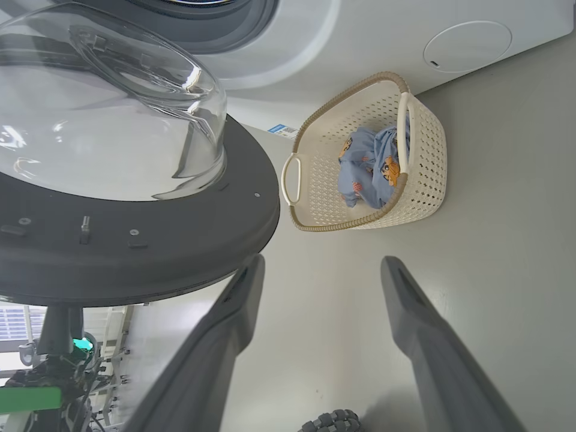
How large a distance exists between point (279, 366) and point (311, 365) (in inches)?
6.02

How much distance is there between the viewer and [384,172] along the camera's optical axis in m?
0.447

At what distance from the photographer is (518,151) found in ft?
1.208

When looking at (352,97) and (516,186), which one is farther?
(352,97)

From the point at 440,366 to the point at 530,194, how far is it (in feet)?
1.318

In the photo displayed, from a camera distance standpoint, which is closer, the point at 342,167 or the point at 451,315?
the point at 451,315

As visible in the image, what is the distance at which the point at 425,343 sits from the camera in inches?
2.72

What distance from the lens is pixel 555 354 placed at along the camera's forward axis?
310mm

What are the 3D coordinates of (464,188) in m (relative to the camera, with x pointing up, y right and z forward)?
(0.041, 0.264, 0.429)

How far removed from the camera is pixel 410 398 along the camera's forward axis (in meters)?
0.467

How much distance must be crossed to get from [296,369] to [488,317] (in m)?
0.507

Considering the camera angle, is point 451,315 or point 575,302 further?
point 451,315

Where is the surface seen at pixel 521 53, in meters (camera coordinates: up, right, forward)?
(0.224, 0.320, 0.375)

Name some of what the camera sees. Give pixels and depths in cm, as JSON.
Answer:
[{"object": "basket", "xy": [428, 162], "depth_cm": 40.0}]

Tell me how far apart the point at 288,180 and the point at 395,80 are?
0.273m

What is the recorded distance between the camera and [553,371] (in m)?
0.309

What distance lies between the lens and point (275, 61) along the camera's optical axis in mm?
473

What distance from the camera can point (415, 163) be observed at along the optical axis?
37.3 centimetres
